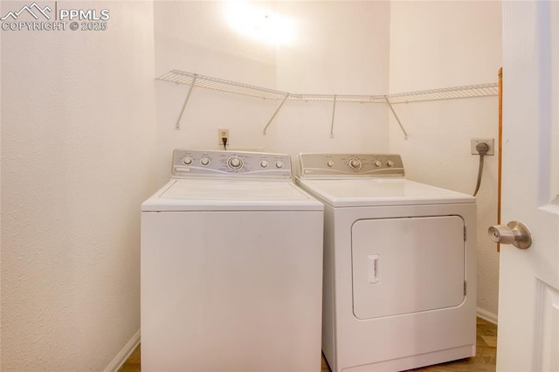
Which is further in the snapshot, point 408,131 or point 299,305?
point 408,131

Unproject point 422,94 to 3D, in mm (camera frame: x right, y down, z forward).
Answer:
(1087, -695, 1910)

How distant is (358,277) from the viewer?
3.55 feet

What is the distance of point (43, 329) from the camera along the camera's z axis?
2.76ft

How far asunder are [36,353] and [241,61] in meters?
1.93

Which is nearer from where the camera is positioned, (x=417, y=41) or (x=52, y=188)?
(x=52, y=188)

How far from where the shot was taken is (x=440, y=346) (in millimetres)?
1188

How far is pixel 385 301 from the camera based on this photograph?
1.11 metres

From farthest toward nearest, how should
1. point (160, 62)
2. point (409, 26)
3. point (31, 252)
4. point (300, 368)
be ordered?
point (409, 26) → point (160, 62) → point (300, 368) → point (31, 252)

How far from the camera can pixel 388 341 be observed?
1.12 metres

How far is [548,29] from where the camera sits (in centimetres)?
48

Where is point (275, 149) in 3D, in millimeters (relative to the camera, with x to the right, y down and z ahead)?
(-32, -297, 2053)

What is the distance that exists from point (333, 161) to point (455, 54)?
3.61ft

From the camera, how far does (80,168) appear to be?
100 cm

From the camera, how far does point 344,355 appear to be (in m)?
1.09

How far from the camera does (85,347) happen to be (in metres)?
1.01

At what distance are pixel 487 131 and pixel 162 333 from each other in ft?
6.78

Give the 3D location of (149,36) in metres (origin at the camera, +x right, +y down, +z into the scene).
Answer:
(-0.82, -0.95, 1.59)

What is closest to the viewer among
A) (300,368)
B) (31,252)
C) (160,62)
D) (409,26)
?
(31,252)

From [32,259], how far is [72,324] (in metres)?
0.33

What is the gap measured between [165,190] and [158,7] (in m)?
1.31

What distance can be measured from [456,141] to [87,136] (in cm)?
213

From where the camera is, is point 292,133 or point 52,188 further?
point 292,133
